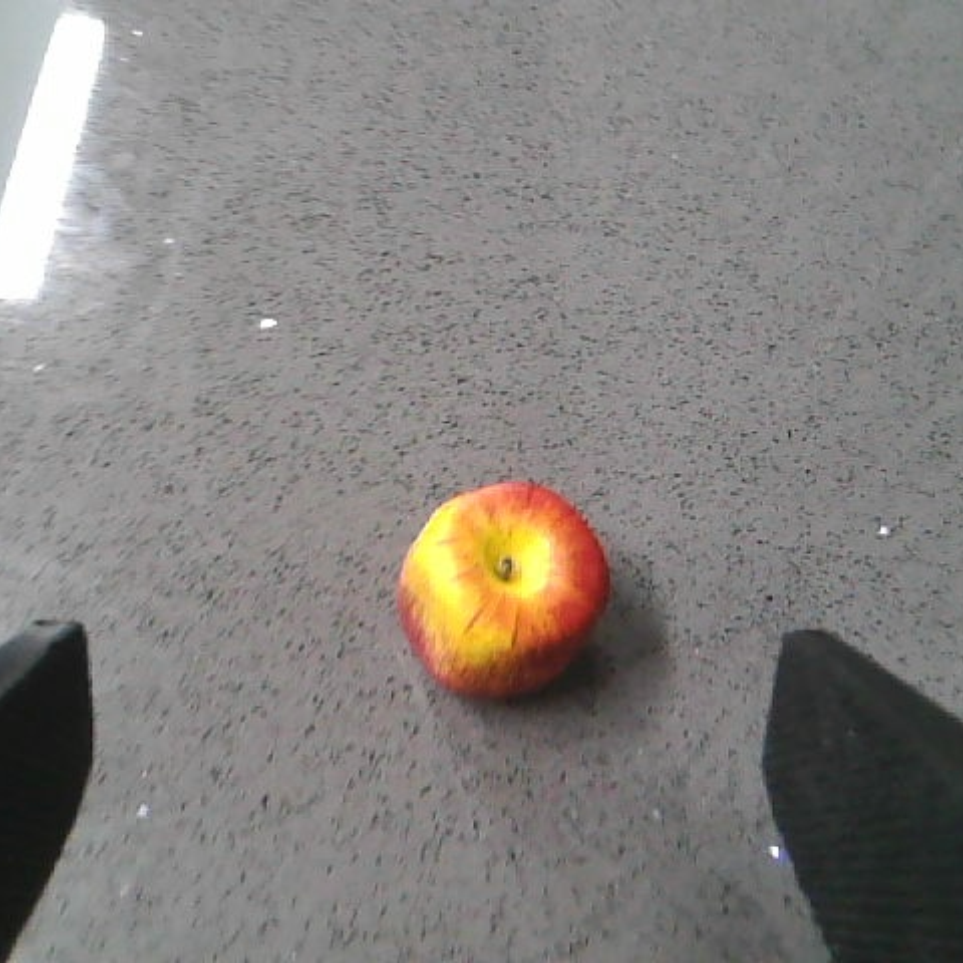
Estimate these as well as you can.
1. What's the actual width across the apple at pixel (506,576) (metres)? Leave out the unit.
0.064
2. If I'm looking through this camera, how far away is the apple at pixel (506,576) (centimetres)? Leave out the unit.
32.6
